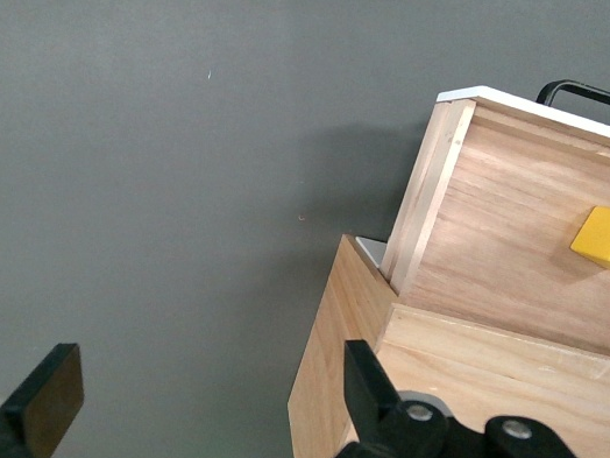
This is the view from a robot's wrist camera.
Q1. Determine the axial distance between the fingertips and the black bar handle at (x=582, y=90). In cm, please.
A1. 23.6cm

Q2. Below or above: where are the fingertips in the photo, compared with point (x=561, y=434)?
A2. Above

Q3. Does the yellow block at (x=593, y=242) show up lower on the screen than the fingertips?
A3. No

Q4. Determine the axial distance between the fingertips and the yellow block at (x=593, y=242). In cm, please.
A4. 25.9cm

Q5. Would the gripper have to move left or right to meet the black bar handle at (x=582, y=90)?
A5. Right

